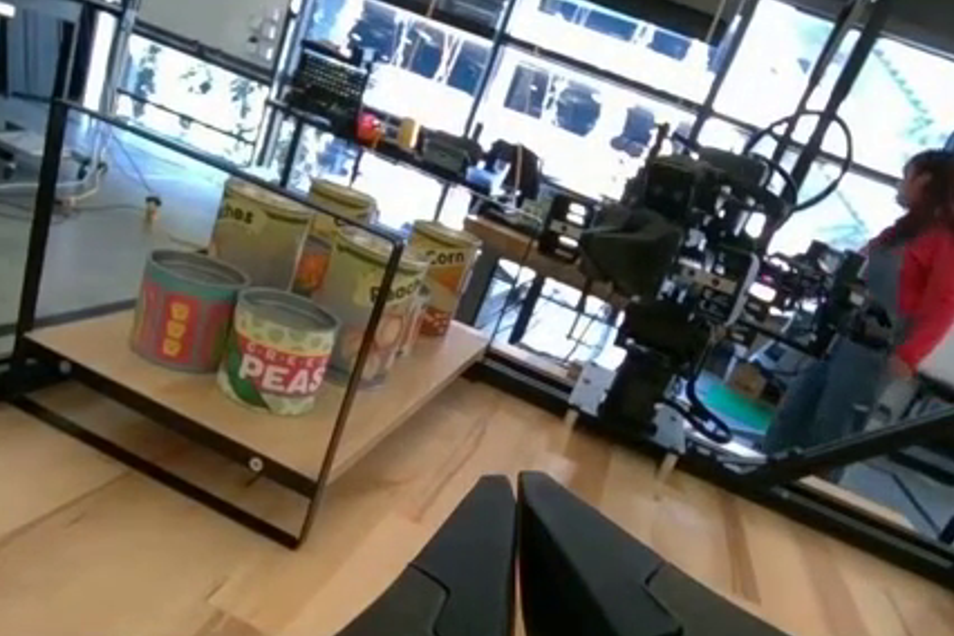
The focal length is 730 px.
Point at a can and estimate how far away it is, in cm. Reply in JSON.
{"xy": [193, 285], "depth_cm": 42.8}
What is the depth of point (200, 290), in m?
0.43
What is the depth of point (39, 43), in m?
3.58
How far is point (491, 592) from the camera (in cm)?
6.9
